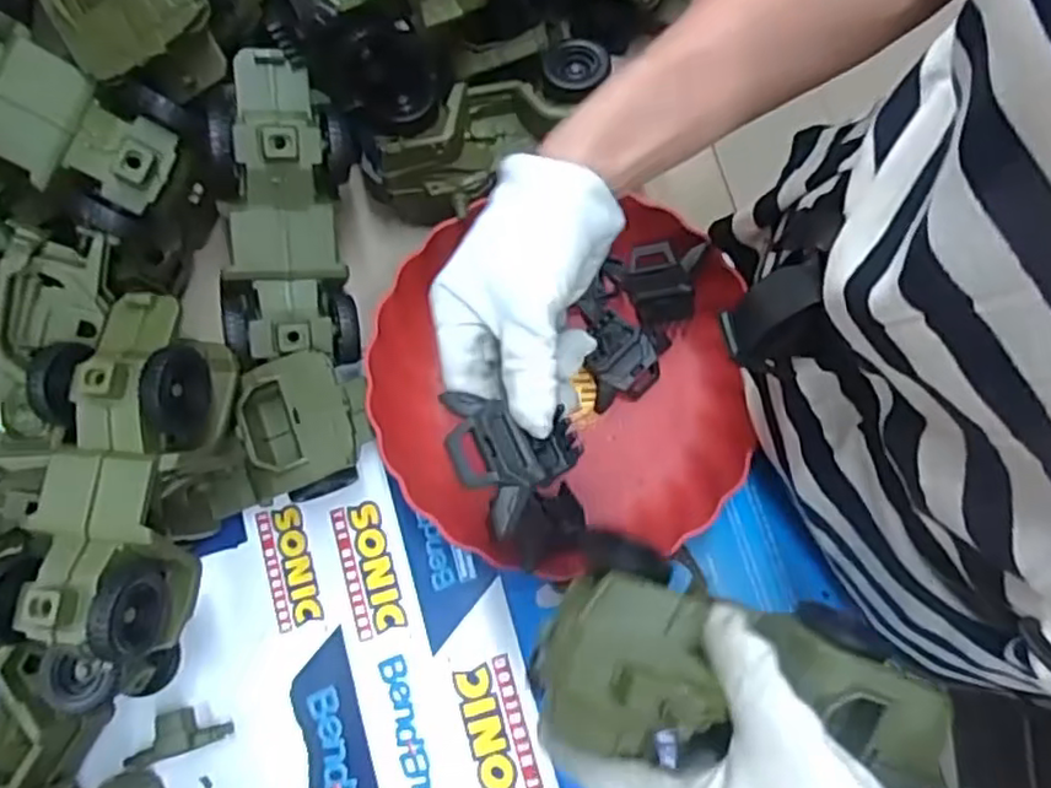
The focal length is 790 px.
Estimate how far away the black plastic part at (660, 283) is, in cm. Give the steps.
Edge pixels: (663, 240), (663, 327)
True span ≈ 5.6 cm
Span in pixels = 327 − 240 = 87 px
Distance from the camera = focal length × true span / span in pixels = 790 × 5.6 / 87 = 50.9 cm
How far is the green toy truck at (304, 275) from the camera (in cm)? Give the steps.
Edge pixels: (257, 48), (310, 486)
True span ≈ 26.9 cm
Span in pixels = √((310 − 257)² + (486 − 48)²) = 441 px
Distance from the camera = focal length × true span / span in pixels = 790 × 26.9 / 441 = 48.2 cm
